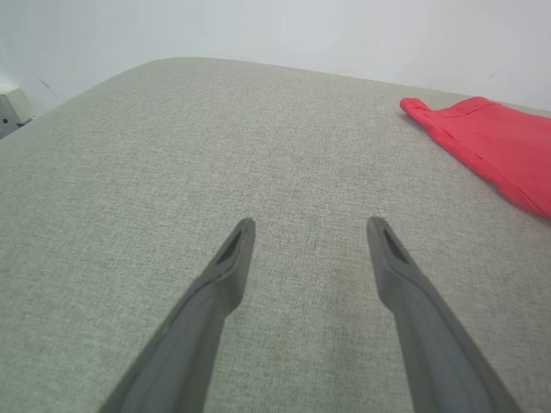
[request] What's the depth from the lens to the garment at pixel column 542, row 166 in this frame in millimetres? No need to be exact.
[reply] About 196 millimeters
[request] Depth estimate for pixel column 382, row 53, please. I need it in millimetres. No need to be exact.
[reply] About 514 millimeters
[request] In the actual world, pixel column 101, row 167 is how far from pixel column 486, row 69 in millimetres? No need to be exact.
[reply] About 633 millimeters
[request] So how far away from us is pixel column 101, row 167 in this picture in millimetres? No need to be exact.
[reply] About 225 millimeters
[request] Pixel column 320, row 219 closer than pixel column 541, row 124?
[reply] Yes
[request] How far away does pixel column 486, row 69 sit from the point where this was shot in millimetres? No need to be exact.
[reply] About 481 millimeters
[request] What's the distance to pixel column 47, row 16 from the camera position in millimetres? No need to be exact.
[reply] About 638 millimeters
